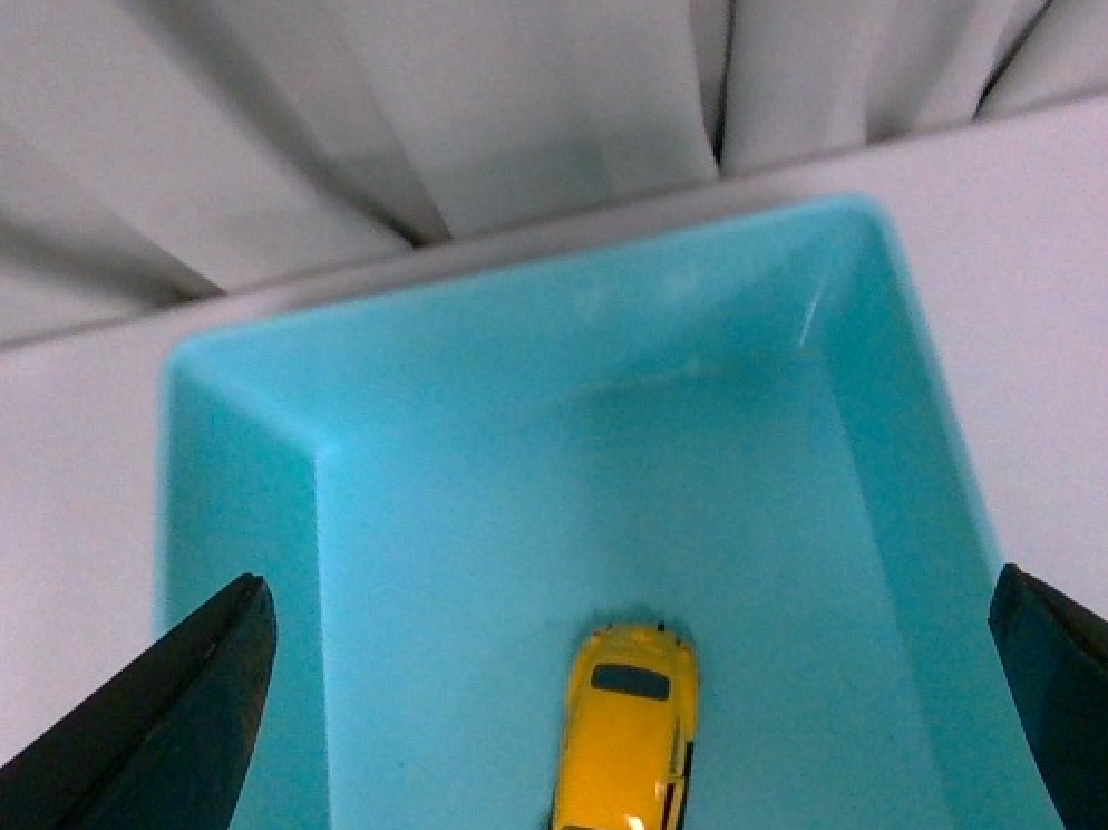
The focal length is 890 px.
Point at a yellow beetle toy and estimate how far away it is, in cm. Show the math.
Pixel: (627, 766)
Opposite edges: (557, 766), (688, 781)
Apparent span = sqrt((688 - 557)^2 + (781 - 766)^2) = 132 px
True span ≈ 4.3 cm
Depth = focal length * true span / apparent span = 890 * 4.3 / 132 = 29.0 cm
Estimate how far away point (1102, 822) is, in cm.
8.3
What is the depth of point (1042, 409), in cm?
34.8
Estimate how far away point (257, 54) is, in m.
0.284
